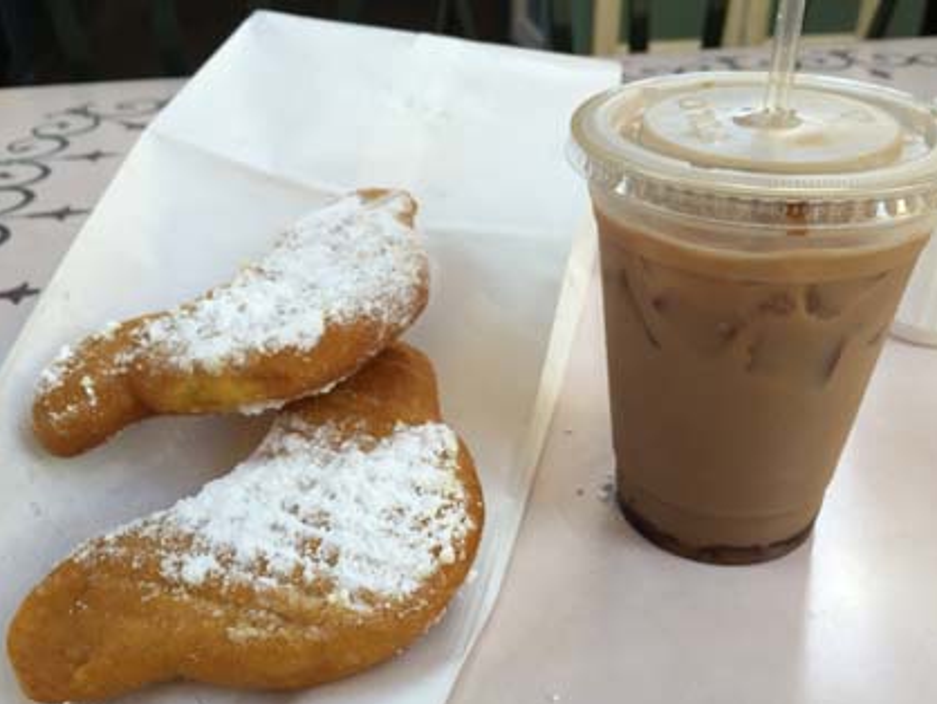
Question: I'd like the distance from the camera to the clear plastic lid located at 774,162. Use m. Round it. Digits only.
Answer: 0.33

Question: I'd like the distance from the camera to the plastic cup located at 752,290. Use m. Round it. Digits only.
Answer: 0.33

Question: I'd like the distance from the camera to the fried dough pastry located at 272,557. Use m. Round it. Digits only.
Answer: 0.34

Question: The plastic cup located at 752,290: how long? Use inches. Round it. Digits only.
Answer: 5

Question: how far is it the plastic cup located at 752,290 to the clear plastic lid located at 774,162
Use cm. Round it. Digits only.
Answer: 3

